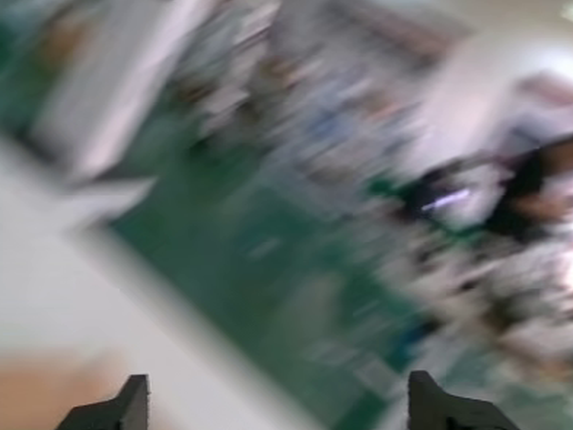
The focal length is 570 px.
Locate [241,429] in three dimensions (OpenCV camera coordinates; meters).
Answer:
(-0.048, 0.225, 0.615)

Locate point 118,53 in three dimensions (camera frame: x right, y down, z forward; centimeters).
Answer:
(-65.5, -63.2, 216.5)

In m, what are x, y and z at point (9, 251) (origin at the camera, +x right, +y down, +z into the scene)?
(-0.321, 0.042, 0.651)

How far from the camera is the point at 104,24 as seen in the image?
7.098 ft

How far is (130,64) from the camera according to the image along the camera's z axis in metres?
2.161

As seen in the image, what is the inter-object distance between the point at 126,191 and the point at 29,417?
2.052 metres

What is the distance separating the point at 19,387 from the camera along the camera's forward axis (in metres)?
0.423

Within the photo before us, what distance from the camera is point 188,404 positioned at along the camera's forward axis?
1.973 ft

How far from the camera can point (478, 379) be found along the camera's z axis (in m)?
3.567

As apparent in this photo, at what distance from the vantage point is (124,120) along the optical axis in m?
2.346

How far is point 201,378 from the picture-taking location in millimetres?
655

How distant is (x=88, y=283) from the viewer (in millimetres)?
691

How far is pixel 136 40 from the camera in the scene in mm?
2149
